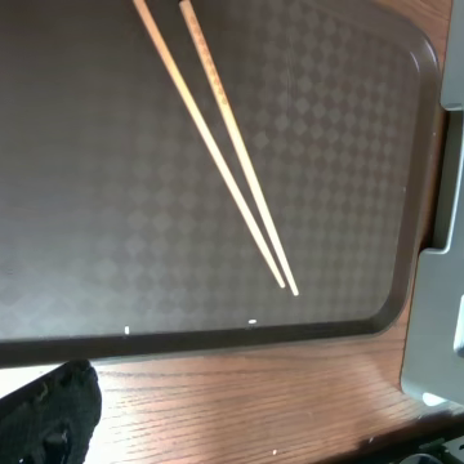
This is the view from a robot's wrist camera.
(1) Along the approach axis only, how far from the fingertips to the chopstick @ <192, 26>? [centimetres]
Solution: approximately 25 cm
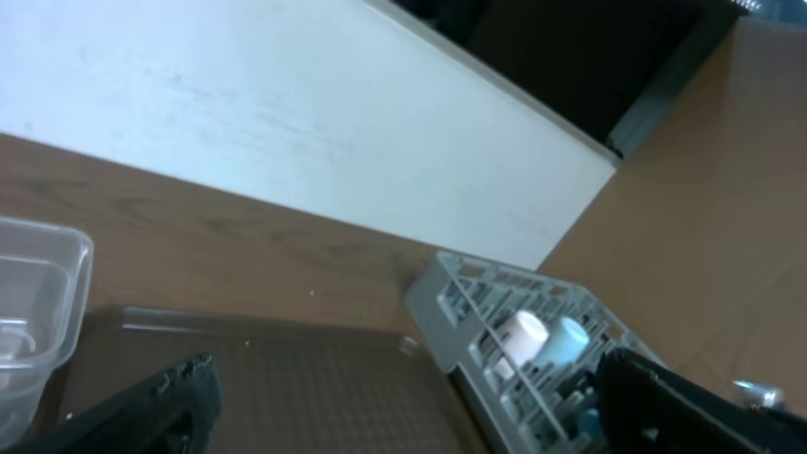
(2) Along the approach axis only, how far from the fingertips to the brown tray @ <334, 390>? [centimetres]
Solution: approximately 25 cm
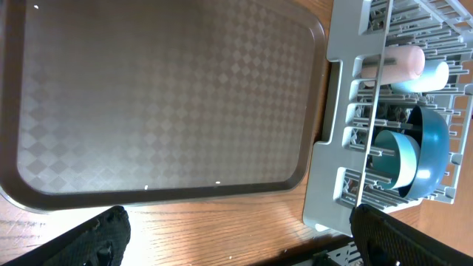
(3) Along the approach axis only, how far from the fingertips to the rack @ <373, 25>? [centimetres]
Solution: approximately 35 cm
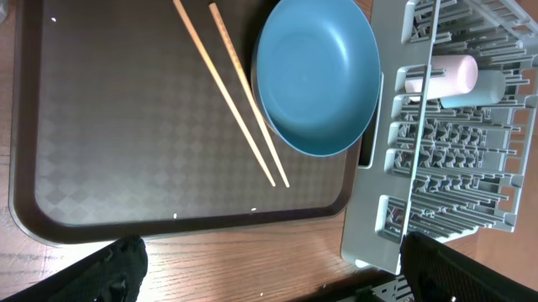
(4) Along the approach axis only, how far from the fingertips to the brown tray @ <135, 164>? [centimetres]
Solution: approximately 17 cm
